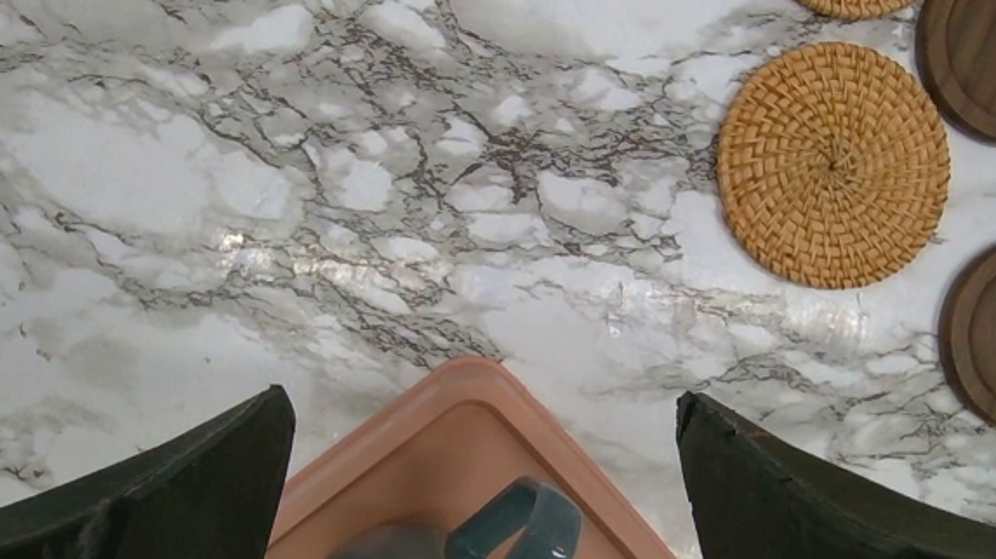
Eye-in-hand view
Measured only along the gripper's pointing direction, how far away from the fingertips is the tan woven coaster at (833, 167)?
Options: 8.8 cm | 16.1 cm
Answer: 16.1 cm
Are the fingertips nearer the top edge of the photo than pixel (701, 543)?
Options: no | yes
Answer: yes
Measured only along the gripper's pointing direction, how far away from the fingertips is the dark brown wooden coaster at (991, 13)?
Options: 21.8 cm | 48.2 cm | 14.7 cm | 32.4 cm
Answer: 21.8 cm
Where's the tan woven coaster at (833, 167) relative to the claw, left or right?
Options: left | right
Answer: right
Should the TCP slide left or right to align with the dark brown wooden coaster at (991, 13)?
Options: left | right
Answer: right
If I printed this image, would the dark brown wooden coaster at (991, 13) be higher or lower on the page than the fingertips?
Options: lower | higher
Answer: higher
